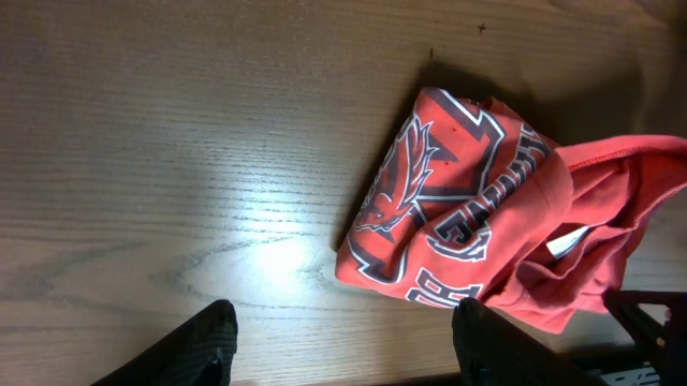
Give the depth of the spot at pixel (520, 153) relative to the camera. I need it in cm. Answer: approximately 23.2 cm
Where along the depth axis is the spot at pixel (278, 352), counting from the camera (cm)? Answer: approximately 32.7 cm
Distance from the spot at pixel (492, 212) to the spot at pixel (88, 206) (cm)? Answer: approximately 26.9 cm
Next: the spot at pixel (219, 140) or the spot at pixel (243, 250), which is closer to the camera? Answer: the spot at pixel (219, 140)
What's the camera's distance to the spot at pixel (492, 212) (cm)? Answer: approximately 23.5 cm
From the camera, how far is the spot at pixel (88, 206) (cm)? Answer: approximately 22.9 cm
